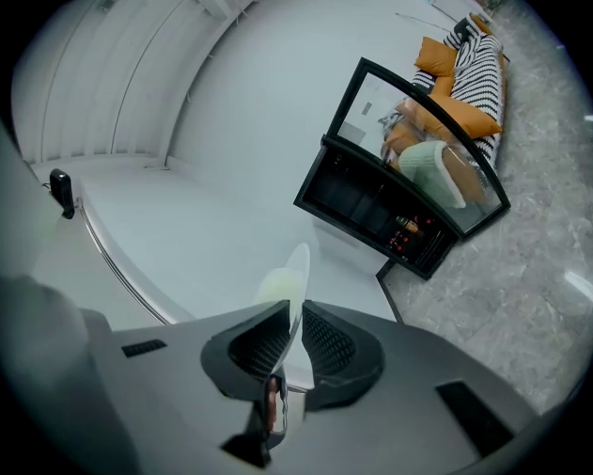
Weighing the surface at (403, 153) against the surface at (182, 158) for camera distance, the nearer is the surface at (403, 153).
Given the surface at (284, 102) and the surface at (195, 127), the farther one from the lens is the surface at (195, 127).
Measured from the camera, the surface at (313, 133) is 0.987 metres away.
